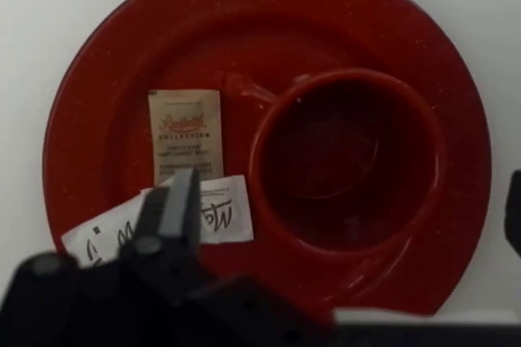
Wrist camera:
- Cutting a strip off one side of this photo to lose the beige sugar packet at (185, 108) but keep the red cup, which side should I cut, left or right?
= left
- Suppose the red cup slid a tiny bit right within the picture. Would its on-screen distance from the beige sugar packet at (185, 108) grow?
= yes
